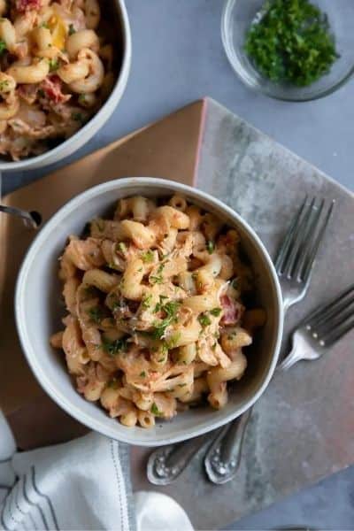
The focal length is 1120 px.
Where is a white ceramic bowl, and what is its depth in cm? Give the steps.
Location: (50, 312)
Edge pixels: (26, 259), (267, 381)
Span in pixels = √((267 − 26)² + (381 − 259)²) = 270 px
Physical span ≈ 16.0 cm
Distance = focal length × physical span ÷ span in pixels = 1120 × 16.0 ÷ 270 = 66.4 cm
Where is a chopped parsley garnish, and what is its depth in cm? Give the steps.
Location: (166, 319)
Edge pixels: (154, 338), (176, 302)
Span in pixels = √((176 − 154)² + (338 − 302)²) = 42 px
Physical span ≈ 2.3 cm
Distance = focal length × physical span ÷ span in pixels = 1120 × 2.3 ÷ 42 = 61.3 cm
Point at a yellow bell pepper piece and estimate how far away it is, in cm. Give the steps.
Location: (57, 31)
Edge pixels: (54, 15), (61, 49)
Span in pixels = √((61 − 54)² + (49 − 15)²) = 35 px
Physical span ≈ 2.0 cm
Distance = focal length × physical span ÷ span in pixels = 1120 × 2.0 ÷ 35 = 64.0 cm
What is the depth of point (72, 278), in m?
0.67
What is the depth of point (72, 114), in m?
0.68
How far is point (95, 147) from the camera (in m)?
0.76
